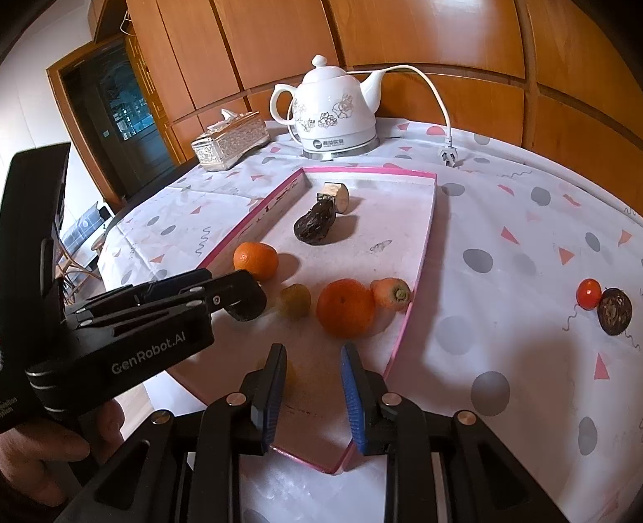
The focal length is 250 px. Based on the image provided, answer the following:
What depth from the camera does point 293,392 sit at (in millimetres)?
149

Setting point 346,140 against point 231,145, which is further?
point 231,145

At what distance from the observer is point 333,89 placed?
1.149 ft

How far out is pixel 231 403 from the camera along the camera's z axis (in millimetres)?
70

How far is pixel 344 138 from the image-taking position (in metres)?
0.400

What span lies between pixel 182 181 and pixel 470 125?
2.258 ft

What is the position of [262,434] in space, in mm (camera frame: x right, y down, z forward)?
(-18, 51, 61)

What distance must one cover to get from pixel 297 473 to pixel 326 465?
1.8 cm

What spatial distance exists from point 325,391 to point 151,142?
4.333m

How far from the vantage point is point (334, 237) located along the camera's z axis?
0.256 m

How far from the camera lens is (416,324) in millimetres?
168

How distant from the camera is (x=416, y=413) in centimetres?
6.8

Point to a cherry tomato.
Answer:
(589, 293)

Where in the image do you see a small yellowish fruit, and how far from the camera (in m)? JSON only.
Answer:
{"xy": [296, 300], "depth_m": 0.178}

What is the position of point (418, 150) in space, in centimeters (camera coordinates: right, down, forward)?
(16.9, -19.7, 39.4)

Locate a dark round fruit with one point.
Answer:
(614, 311)

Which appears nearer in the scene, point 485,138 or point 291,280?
point 291,280

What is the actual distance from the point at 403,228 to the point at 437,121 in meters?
0.320

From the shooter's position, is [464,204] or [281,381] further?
[464,204]

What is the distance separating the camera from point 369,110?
0.385 m

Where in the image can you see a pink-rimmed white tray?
[422, 238]
